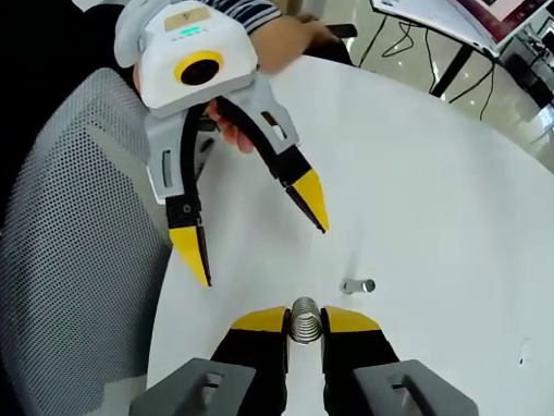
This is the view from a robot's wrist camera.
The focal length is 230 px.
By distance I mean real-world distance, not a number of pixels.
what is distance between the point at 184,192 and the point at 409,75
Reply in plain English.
The real-world distance between the point at 184,192 and the point at 409,75 is approximately 1.591 meters.
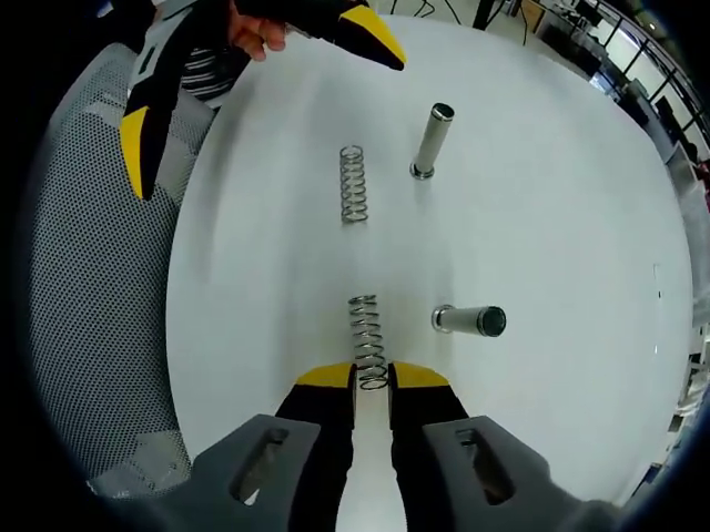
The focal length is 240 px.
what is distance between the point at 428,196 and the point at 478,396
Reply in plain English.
The real-world distance between the point at 428,196 and the point at 478,396 is approximately 0.130 meters.
